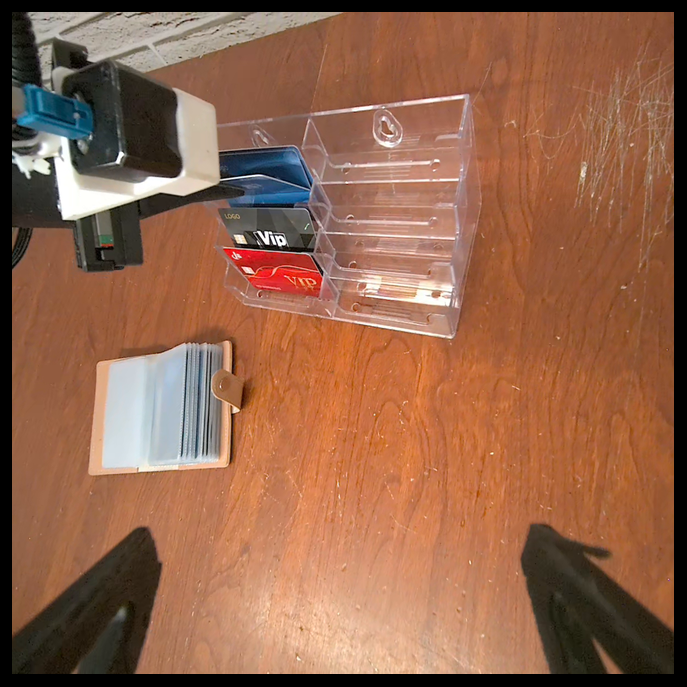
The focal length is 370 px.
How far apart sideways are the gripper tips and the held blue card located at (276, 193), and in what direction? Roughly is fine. Close to 48 millimetres to the left.
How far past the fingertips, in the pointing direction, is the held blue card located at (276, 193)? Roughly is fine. 206 millimetres more.
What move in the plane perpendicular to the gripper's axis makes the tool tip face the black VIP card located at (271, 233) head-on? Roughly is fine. Needs 56 millimetres to the left and 29 millimetres up to point at the black VIP card located at (271, 233).
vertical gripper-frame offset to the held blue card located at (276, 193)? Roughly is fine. Jog 56 millimetres up.
